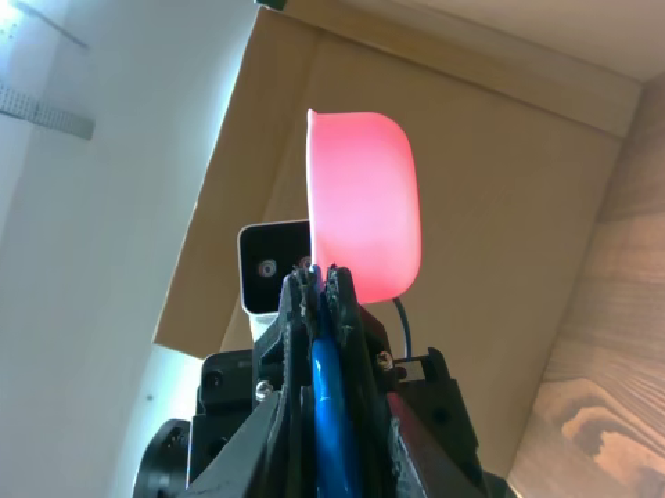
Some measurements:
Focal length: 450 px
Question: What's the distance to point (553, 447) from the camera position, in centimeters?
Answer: 72.6cm.

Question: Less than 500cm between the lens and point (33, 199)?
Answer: Yes.

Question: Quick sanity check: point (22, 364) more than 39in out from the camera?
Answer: Yes.

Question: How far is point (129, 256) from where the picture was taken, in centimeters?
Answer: 226.7cm.

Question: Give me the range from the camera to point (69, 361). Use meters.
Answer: 2.313m.

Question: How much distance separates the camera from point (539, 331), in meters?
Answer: 0.831m.

